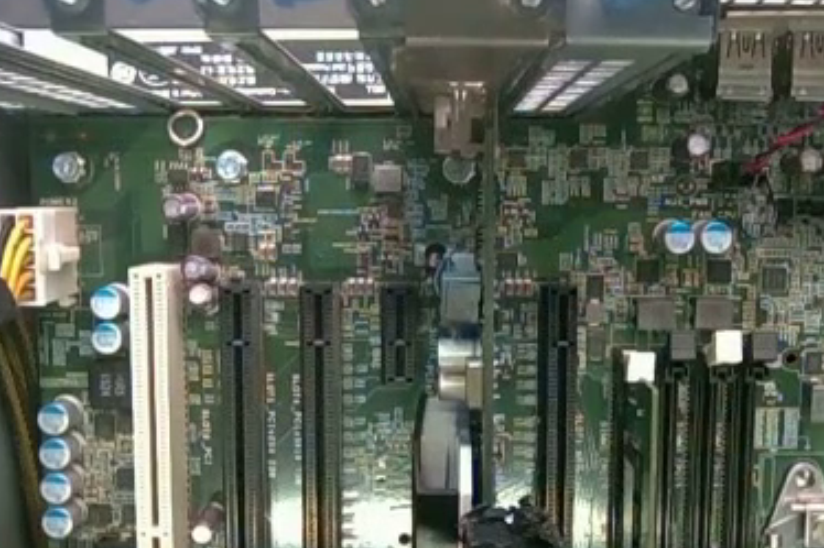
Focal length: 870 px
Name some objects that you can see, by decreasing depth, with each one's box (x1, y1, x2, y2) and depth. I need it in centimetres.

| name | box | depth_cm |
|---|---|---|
| black memory slot | [535, 284, 577, 537] | 22.6 |
| black expansion slot | [379, 284, 419, 383] | 22.3 |
| silver capacitor | [42, 500, 86, 539] | 22.0 |
| silver capacitor | [37, 394, 86, 436] | 21.9 |
| silver capacitor | [161, 191, 203, 222] | 21.8 |

